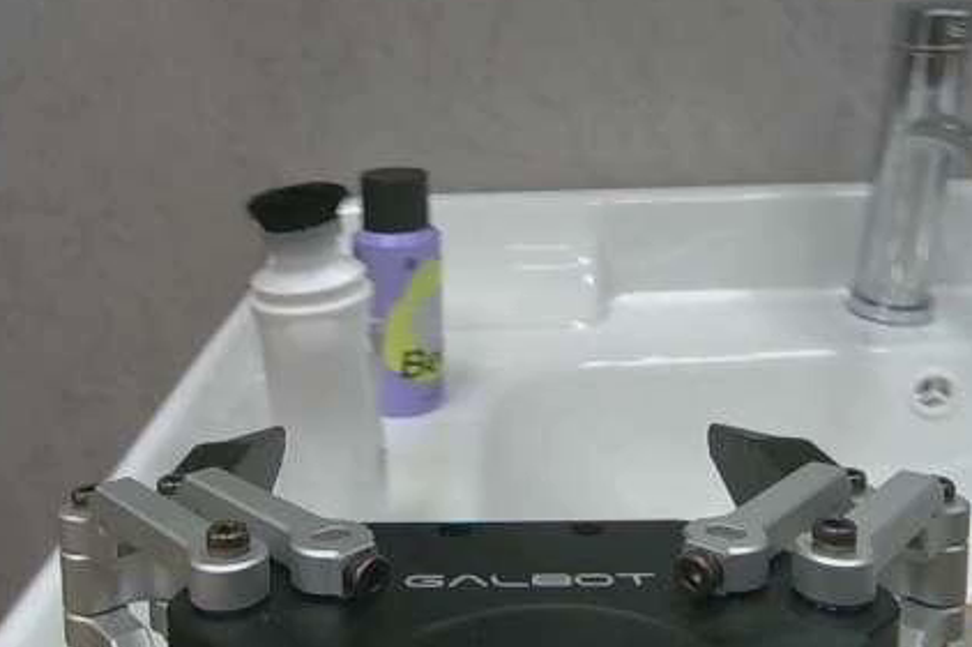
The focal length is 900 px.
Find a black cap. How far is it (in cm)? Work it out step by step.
Location: (298, 208)
Opposite edges: (252, 212), (339, 203)
Apparent size = √((339 - 252)² + (212 - 203)²) = 87 px
Real size ≈ 2.7 cm
Distance from the camera = focal length × real size / apparent size = 900 × 2.7 / 87 = 27.9 cm
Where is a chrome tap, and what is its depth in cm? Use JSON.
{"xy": [920, 166], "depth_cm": 51.7}
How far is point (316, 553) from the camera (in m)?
0.13
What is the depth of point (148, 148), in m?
0.61
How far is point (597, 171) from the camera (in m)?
0.61
